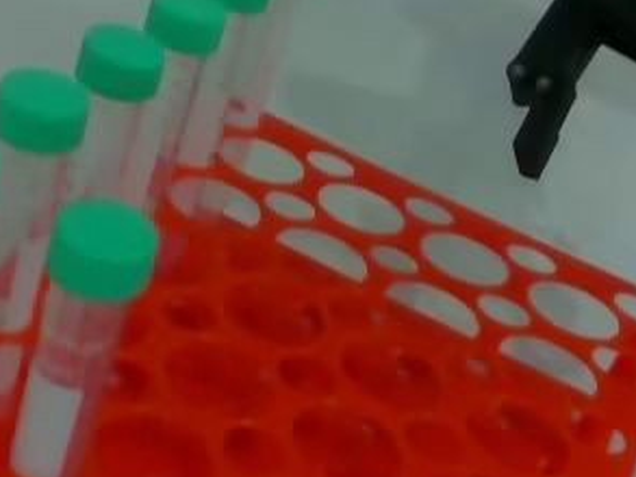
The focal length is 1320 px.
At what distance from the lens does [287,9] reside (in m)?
0.415

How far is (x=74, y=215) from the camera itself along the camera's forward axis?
0.254 metres

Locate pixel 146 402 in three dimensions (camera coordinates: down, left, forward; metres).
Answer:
(0.040, 0.041, 0.317)

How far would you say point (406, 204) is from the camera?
434 mm

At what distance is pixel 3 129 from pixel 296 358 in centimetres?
10.4

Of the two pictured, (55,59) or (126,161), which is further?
(55,59)

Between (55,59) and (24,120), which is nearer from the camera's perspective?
(24,120)

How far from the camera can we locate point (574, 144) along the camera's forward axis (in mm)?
629

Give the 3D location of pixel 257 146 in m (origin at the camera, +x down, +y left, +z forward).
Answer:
(-0.036, 0.023, 0.508)

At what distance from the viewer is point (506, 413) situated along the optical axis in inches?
14.27

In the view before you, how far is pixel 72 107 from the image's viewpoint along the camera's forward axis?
28.5 centimetres

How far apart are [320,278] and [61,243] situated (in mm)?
152

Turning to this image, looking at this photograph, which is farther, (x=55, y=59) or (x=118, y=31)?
(x=55, y=59)

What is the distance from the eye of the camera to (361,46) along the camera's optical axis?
2.117 feet

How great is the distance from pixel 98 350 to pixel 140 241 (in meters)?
0.026

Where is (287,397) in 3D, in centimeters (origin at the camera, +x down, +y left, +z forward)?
(4.0, 0.8, 33.3)

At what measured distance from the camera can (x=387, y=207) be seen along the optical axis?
50.1cm

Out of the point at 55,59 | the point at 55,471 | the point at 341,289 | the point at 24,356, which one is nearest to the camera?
the point at 55,471

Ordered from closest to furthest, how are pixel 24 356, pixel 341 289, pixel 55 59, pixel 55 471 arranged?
1. pixel 55 471
2. pixel 24 356
3. pixel 341 289
4. pixel 55 59

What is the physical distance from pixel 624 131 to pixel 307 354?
0.356 m

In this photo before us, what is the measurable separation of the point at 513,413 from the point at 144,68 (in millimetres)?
138

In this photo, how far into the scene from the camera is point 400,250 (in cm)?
40.6

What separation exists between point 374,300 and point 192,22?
96 millimetres
